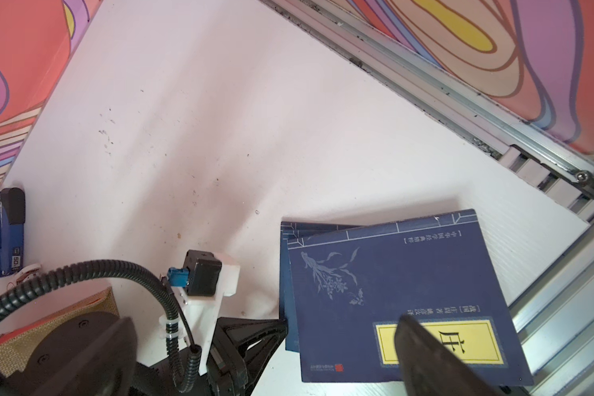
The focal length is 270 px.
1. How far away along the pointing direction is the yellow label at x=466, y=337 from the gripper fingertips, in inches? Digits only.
3.6
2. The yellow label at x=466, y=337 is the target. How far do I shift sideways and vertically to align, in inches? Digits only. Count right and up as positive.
[6.9, -5.3]
